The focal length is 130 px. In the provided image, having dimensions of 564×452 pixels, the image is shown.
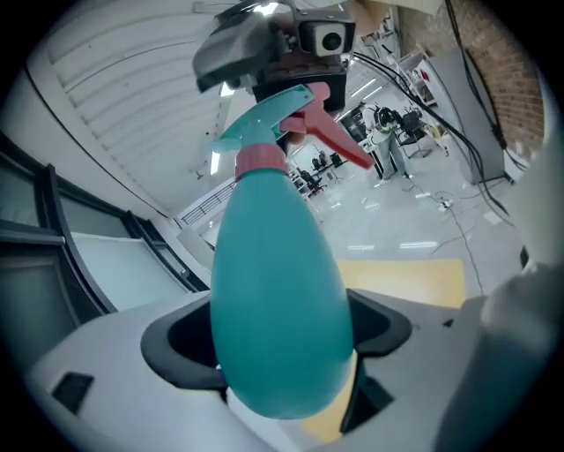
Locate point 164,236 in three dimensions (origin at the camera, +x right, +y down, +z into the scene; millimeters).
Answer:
(-2840, 256, 2624)

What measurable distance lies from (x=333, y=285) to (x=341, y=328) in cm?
2.9

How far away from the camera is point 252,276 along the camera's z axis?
6.8 cm

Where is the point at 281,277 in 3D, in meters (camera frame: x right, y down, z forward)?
(0.000, 0.028, 0.068)

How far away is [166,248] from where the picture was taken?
2527 millimetres

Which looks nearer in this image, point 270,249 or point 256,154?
point 270,249

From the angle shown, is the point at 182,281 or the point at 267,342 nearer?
the point at 267,342

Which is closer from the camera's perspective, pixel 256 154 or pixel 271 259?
pixel 271 259

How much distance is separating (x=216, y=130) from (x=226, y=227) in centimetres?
309.2

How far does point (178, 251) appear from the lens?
8.968 ft

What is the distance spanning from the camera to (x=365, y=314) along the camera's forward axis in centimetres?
6.8

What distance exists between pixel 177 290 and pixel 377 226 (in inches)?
126.67

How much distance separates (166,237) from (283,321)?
3.813m

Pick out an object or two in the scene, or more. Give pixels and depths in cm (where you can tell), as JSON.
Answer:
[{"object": "pink collar", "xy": [261, 159], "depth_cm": 9.6}, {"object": "pink trigger", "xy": [339, 141]}]

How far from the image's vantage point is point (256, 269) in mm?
69

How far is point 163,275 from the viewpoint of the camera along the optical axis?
157.6cm

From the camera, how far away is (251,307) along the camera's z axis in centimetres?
6.3

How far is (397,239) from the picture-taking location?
1338 mm
